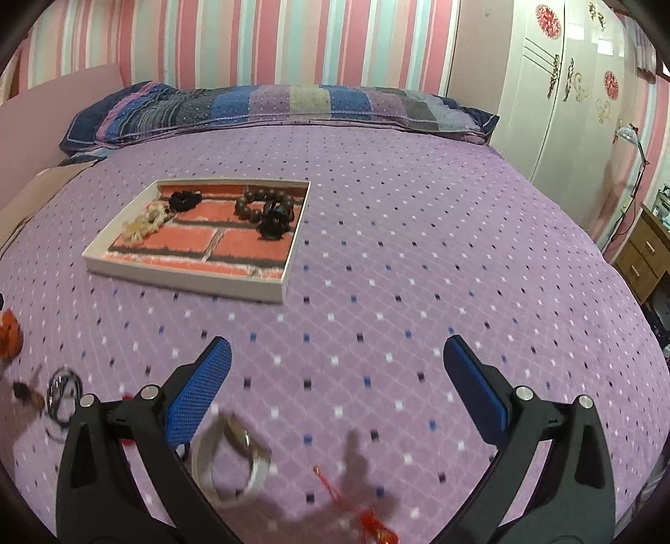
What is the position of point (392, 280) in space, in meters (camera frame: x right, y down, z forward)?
(0.072, 0.018, 0.313)

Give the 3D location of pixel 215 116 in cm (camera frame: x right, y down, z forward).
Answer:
(-47.3, -59.4, 82.6)

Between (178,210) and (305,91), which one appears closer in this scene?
(178,210)

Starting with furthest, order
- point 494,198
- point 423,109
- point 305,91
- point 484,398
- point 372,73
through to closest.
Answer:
point 372,73 → point 423,109 → point 305,91 → point 494,198 → point 484,398

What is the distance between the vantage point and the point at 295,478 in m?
0.14

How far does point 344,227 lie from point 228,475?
1.141 ft

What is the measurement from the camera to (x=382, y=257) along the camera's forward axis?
345mm

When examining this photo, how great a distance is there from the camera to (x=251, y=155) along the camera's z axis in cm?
59.4

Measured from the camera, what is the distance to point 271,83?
4.153 ft

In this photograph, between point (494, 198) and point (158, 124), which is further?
point (158, 124)

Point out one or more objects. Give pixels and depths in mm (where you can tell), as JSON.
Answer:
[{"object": "white-strapped watch", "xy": [234, 456], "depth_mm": 150}, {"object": "red tassel charm", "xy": [372, 519]}, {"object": "black hair clip", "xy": [274, 222], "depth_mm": 344}]

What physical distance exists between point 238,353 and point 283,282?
0.09 metres

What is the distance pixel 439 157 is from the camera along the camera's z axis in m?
0.72

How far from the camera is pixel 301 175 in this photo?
20.20 inches

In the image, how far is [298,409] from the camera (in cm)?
18.9

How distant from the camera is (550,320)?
267mm

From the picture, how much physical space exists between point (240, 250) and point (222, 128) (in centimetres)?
79.1

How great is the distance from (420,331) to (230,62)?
173.7 centimetres
